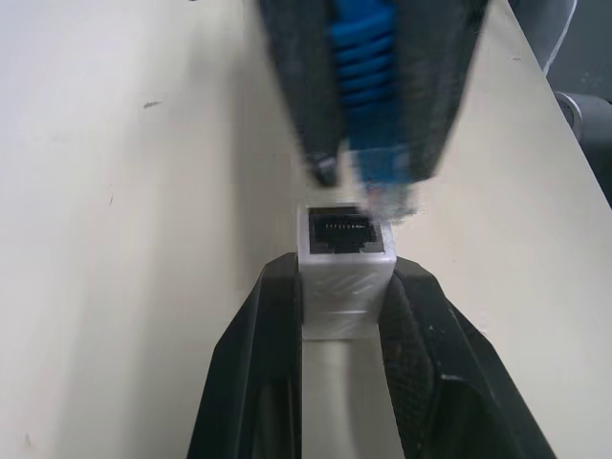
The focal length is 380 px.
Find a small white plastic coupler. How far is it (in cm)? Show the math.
Pixel: (346, 271)
Edges: (299, 271), (392, 271)
Span in the image = 392 - 299 = 93 px
True span: about 2.0 cm
Distance from the camera = focal length * true span / span in the image = 380 * 2.0 / 93 = 8.2 cm
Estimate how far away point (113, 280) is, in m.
0.119
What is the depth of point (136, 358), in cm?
10.7
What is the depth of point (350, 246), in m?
0.080
